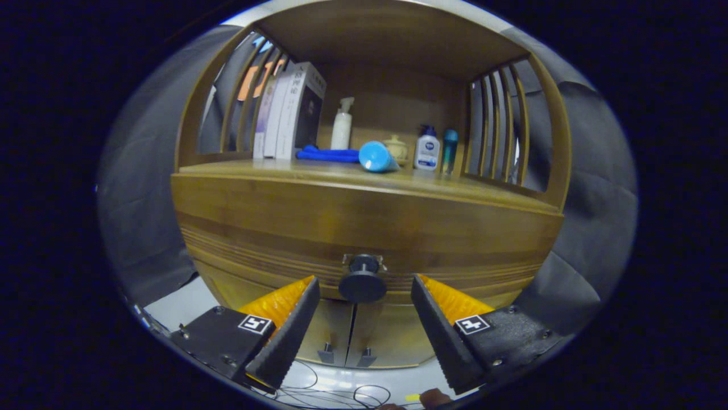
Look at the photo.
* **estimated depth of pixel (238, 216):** 14 cm
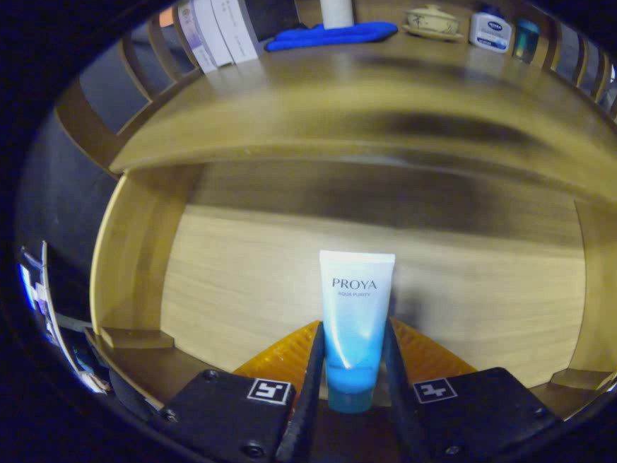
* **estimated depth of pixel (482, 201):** 17 cm
